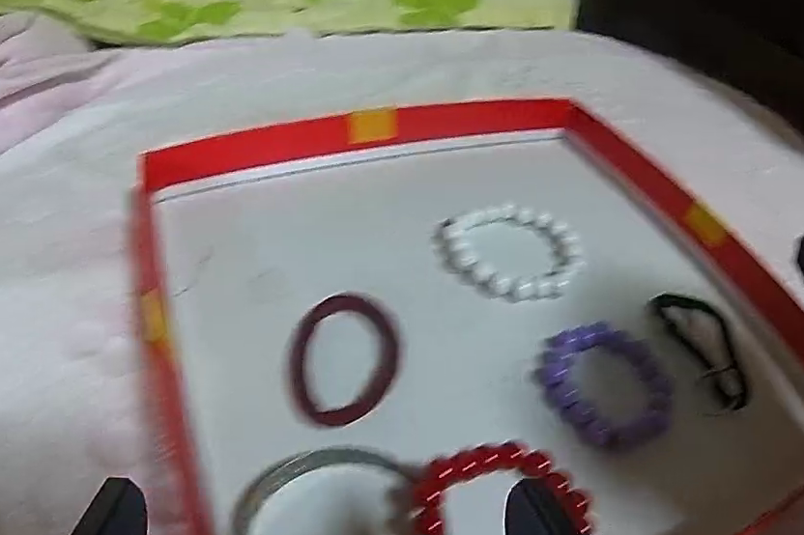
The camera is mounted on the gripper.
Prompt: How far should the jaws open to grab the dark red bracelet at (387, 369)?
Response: 4.0 cm

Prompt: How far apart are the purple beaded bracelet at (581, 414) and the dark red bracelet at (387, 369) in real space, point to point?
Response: 7.3 cm

